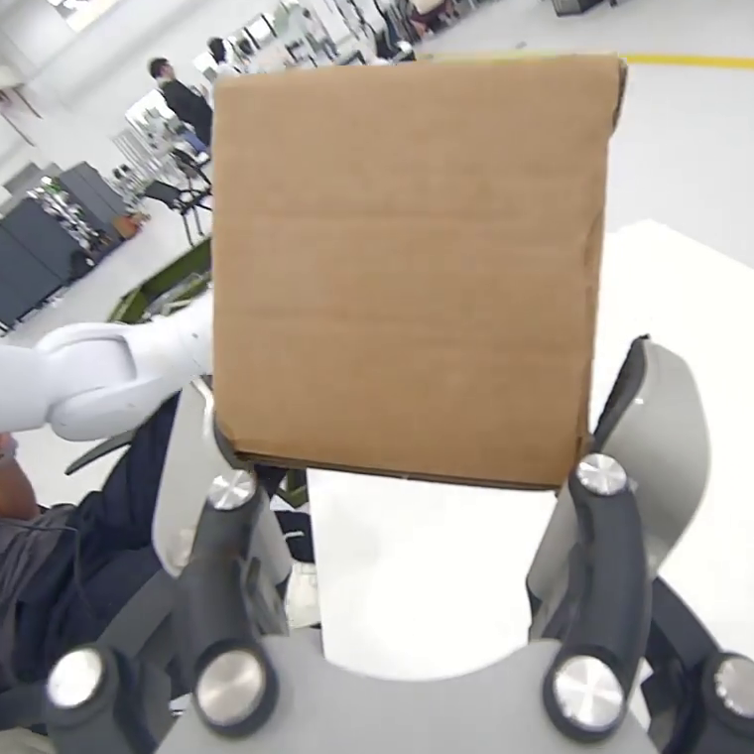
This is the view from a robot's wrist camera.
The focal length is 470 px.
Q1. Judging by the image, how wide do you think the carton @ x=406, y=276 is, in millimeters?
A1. 78mm

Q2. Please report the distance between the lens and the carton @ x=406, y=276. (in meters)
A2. Roughly 0.092m from the viewpoint.

